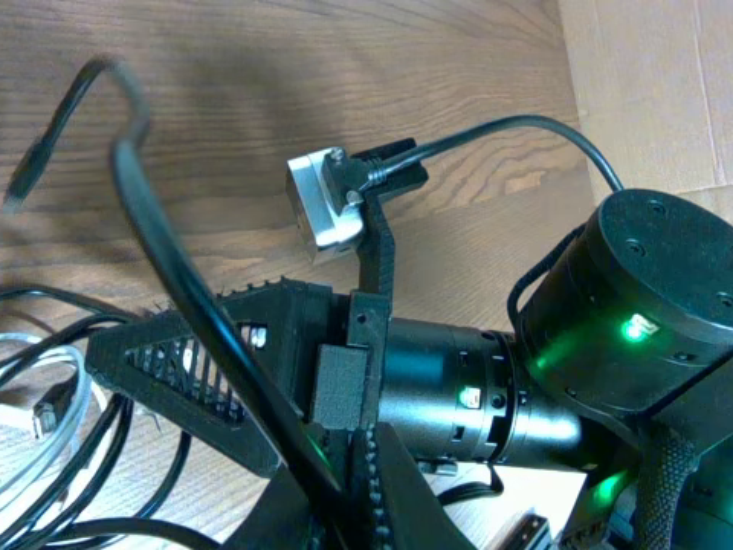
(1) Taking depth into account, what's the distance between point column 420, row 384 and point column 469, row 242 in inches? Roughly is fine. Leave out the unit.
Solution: 16
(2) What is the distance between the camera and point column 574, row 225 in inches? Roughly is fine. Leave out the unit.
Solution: 30
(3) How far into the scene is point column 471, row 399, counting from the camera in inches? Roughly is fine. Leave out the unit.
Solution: 7
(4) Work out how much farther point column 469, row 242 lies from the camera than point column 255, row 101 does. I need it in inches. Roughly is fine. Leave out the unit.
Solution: 7
